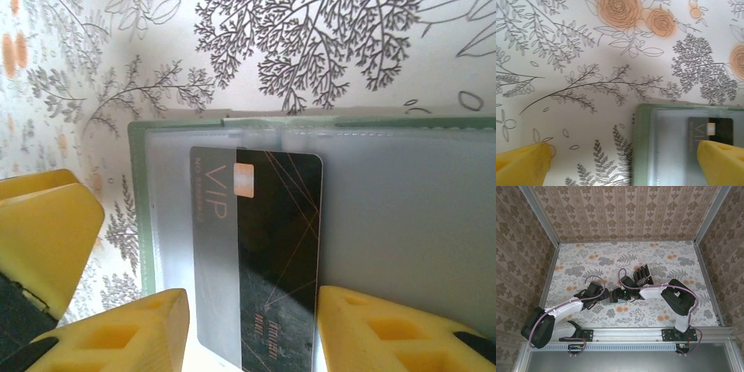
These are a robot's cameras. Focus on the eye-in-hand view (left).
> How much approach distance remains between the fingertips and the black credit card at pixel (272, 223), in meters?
0.013 m
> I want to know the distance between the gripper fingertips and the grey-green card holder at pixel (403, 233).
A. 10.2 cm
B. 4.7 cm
B
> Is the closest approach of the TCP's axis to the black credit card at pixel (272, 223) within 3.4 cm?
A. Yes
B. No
A
